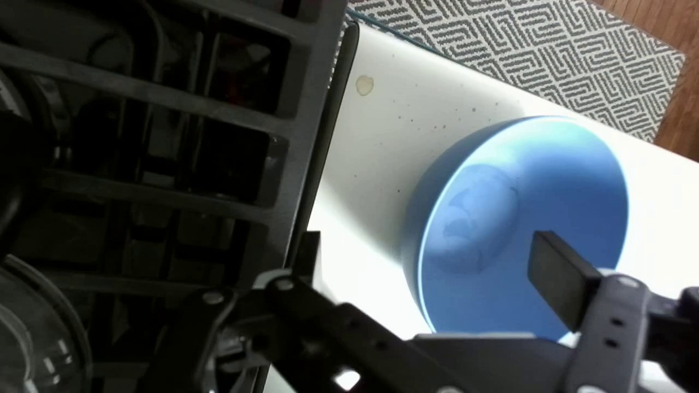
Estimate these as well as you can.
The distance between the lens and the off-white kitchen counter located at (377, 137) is 27.7 cm.
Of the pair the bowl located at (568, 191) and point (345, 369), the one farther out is the bowl located at (568, 191).
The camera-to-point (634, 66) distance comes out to 149.7 cm.
